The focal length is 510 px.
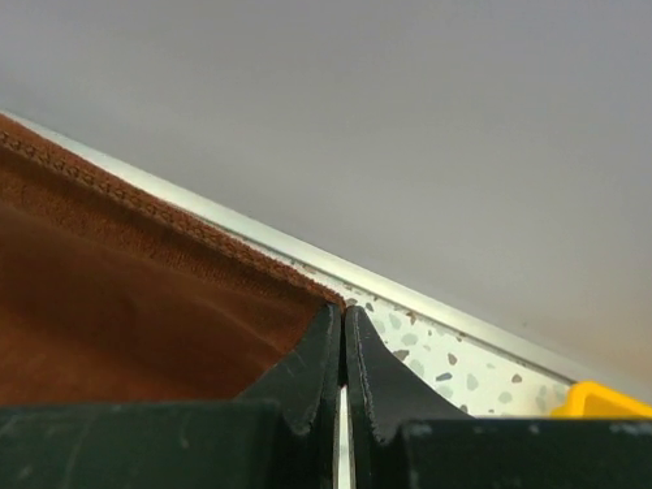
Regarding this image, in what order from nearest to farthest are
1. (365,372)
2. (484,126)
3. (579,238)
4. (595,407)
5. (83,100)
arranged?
(365,372)
(484,126)
(579,238)
(595,407)
(83,100)

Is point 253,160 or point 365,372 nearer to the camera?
point 365,372

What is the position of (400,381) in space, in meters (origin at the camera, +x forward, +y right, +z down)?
(0.090, 0.013, 0.024)

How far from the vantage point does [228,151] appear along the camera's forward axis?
45.4 centimetres

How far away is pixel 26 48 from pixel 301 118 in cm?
25.4

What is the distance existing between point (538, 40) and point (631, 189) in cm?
12.2

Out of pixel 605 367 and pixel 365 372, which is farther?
pixel 605 367

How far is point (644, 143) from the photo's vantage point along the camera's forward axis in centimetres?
28.8

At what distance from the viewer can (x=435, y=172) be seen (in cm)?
37.5

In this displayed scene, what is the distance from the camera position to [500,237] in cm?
40.5

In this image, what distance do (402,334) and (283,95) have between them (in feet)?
0.804

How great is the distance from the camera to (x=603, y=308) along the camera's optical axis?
433 mm

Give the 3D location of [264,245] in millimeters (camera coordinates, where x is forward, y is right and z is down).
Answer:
(506, -60, 1)

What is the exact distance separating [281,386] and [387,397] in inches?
0.72

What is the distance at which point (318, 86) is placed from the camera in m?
0.351

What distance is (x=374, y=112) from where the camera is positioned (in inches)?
13.80

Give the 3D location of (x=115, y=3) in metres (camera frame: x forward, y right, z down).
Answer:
(0.360, -0.145, -0.166)

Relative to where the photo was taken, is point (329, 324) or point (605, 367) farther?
point (605, 367)

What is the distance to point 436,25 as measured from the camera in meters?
0.280

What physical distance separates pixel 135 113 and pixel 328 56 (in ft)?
0.705

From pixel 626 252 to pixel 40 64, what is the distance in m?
0.504

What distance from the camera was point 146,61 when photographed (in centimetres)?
39.9

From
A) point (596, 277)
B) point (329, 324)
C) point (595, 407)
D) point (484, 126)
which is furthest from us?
point (595, 407)
